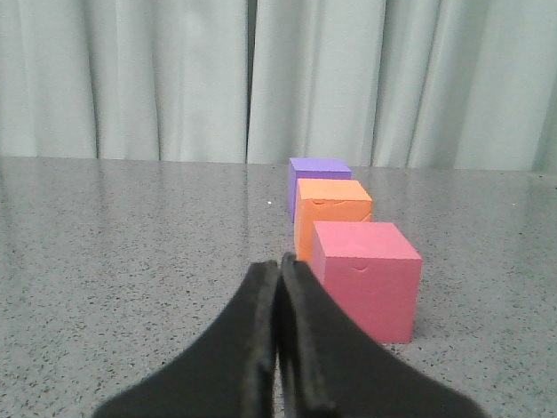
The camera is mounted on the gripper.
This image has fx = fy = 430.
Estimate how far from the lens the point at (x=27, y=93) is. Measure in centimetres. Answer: 66.6
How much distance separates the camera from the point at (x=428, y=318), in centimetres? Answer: 31.3
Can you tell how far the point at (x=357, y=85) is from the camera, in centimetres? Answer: 68.9
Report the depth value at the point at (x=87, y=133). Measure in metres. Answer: 0.697
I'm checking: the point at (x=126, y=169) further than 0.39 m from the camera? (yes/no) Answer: Yes.
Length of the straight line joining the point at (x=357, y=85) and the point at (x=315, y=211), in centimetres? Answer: 39.2
